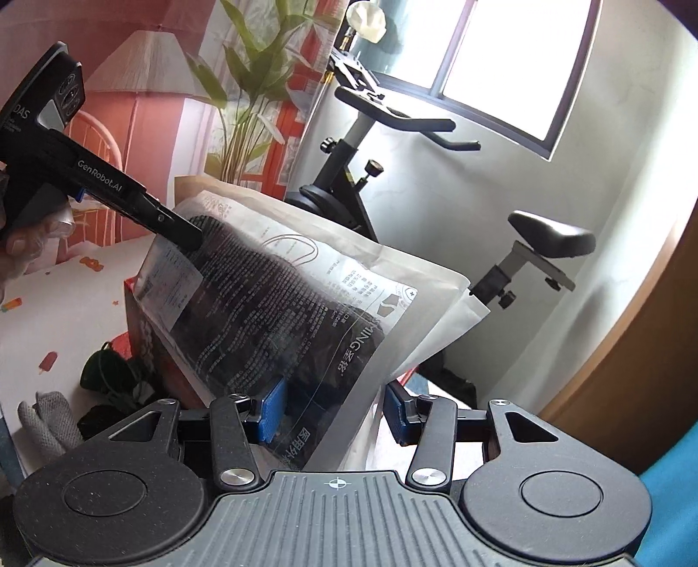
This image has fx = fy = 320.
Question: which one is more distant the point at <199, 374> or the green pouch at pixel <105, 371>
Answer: the green pouch at pixel <105, 371>

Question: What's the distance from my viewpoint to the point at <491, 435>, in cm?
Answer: 7.4 centimetres

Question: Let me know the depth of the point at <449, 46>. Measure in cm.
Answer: 93.1 centimetres

